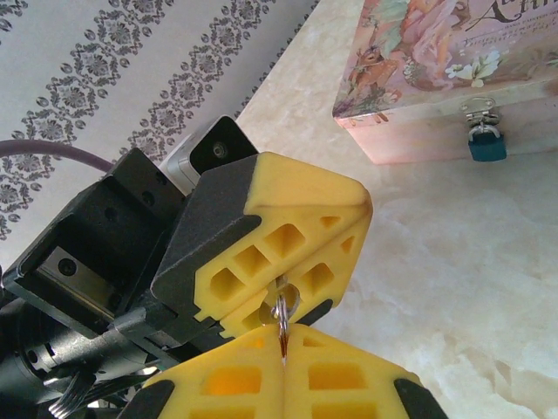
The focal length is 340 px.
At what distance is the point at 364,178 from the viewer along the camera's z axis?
1.228ft

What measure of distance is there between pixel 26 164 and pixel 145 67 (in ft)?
0.771

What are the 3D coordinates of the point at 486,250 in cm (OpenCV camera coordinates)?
(16.5, 3.0, 27.0)

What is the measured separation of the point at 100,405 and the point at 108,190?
39.5 cm

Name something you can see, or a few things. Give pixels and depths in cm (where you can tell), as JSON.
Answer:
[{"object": "little silver key ring", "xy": [282, 305]}, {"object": "padlock", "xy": [486, 144], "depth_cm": 26.9}, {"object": "small metal hasp", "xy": [478, 110], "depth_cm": 24.8}]

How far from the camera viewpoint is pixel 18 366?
14.6cm

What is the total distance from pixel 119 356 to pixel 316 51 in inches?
20.82

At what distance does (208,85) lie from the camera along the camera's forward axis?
624mm

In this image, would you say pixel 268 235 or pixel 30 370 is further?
pixel 30 370

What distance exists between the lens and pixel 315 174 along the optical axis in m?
0.112

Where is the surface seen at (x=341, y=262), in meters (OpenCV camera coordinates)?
(0.020, 0.016, 0.112)

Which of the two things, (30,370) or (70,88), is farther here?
(70,88)

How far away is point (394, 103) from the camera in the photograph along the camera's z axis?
28.1 centimetres

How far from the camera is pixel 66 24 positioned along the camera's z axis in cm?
47.7

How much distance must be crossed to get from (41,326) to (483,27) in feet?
1.115

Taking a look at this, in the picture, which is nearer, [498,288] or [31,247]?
[31,247]

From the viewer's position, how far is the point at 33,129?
0.502 metres

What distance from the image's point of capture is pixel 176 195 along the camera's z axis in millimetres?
154
